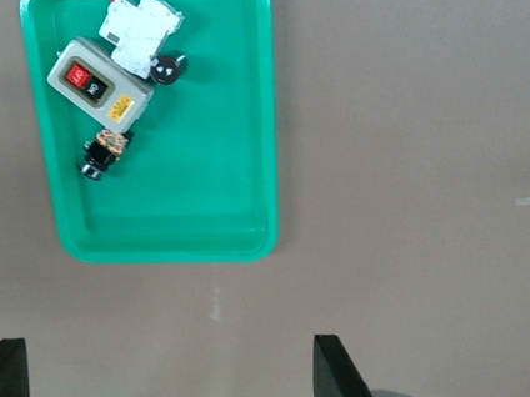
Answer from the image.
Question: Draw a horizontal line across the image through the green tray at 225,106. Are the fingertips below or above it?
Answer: Below.

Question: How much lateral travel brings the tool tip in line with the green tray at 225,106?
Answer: 3.4 cm right.

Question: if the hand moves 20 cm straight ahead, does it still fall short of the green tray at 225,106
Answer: Yes.

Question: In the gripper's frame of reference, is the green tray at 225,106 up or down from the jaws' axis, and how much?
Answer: 9.1 cm up.

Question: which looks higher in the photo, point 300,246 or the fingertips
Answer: Point 300,246.

